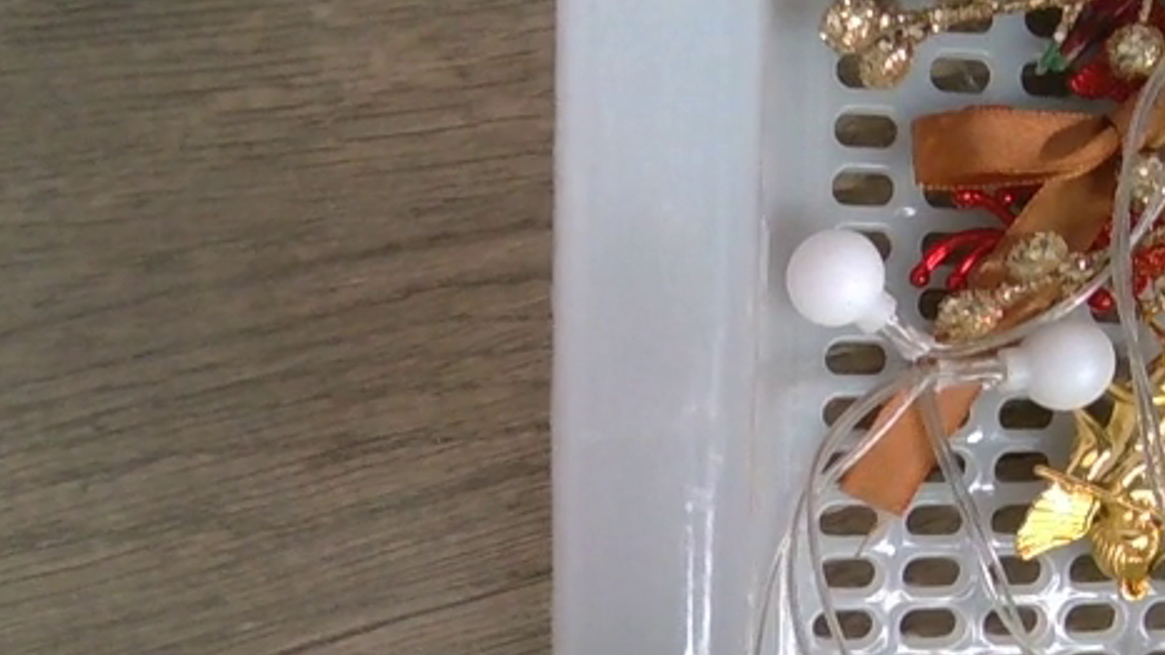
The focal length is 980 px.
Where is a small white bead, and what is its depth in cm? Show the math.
Location: (836, 268)
Edges: (786, 281), (883, 281)
Size in pixels = 883 - 786 = 97 px
Real size: about 1.5 cm
Depth = focal length * real size / size in pixels = 980 * 1.5 / 97 = 15.2 cm
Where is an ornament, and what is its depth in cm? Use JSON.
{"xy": [1103, 503], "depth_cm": 16.4}
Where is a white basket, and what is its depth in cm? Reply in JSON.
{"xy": [708, 128], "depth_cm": 7.4}
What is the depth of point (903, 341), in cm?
15.7
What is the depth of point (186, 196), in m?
0.159
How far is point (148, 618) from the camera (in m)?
0.169
